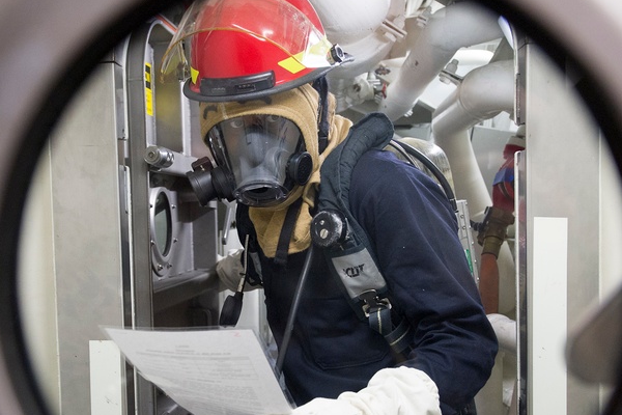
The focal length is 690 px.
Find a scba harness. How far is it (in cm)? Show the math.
Position in the image: (354, 237)
Edge pixels: (360, 120), (397, 357)
Size in pixels = √((397 - 360)² + (357 - 120)²) = 240 px
Actual size ≈ 43.4 cm
Distance = focal length · actual size / size in pixels = 690 · 43.4 / 240 = 124.8 cm
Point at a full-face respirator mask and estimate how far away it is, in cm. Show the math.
Position in the image: (252, 161)
Edge pixels: (187, 177), (306, 147)
Size in pixels = √((306 - 187)² + (177 - 147)²) = 123 px
Actual size ≈ 23.2 cm
Distance = focal length · actual size / size in pixels = 690 · 23.2 / 123 = 130.1 cm
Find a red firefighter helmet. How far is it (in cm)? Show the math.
Position in the image: (249, 42)
Edge pixels: (164, 56), (321, 31)
Size in pixels = √((321 - 164)² + (56 - 31)²) = 159 px
Actual size ≈ 30.4 cm
Distance = focal length · actual size / size in pixels = 690 · 30.4 / 159 = 131.9 cm
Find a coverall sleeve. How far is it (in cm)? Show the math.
Position in the image: (426, 274)
Edge pixels: (378, 154), (472, 396)
Size in pixels = √((472 - 378)² + (396 - 154)²) = 260 px
Actual size ≈ 45.1 cm
Distance = focal length · actual size / size in pixels = 690 · 45.1 / 260 = 119.7 cm
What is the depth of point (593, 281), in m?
1.163
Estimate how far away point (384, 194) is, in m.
1.238
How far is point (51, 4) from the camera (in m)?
0.506
